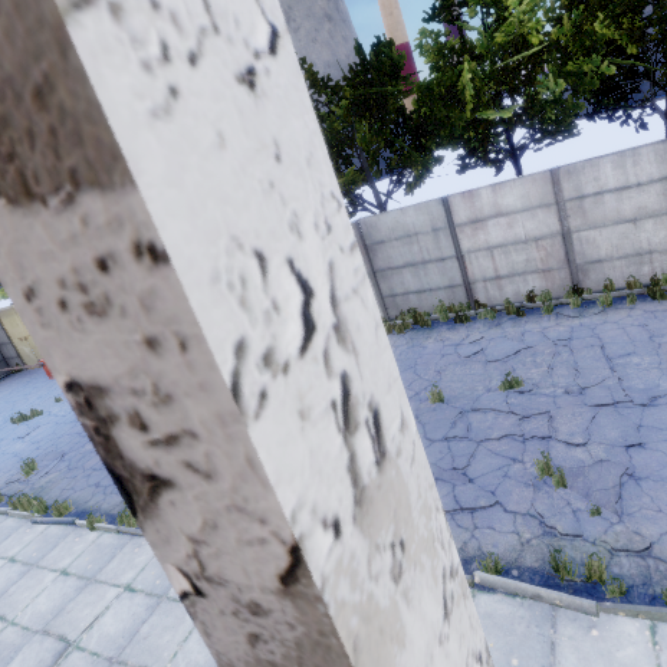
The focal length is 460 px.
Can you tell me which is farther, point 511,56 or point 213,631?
point 511,56

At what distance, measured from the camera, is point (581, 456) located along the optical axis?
7.67 meters

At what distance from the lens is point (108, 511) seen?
36.8 ft

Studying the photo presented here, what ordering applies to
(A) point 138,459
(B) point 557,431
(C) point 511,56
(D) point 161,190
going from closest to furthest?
(D) point 161,190, (A) point 138,459, (B) point 557,431, (C) point 511,56

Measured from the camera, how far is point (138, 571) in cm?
898

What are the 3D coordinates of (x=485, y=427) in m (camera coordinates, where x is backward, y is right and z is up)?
(-9.14, 3.01, -1.82)

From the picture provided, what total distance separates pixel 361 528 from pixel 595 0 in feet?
54.5

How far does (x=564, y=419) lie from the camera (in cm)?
855

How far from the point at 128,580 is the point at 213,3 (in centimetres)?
1024

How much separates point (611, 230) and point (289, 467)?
13.8m

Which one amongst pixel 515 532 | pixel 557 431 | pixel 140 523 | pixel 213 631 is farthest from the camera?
pixel 557 431

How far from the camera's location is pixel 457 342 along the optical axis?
12860 millimetres

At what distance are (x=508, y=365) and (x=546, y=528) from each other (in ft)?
15.5

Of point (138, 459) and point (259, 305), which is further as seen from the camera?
point (138, 459)

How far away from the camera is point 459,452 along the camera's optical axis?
8.77 meters

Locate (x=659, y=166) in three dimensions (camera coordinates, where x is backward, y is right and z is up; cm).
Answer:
(-1066, 802, 413)

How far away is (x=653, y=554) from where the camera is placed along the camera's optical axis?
5.87 m

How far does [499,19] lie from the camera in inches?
535

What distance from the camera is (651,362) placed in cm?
914

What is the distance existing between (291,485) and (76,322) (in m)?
0.32

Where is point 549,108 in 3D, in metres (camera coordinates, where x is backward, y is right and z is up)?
(-14.30, 7.16, 7.44)

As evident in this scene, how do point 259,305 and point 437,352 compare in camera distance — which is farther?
point 437,352

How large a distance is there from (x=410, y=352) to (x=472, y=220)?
4322 mm
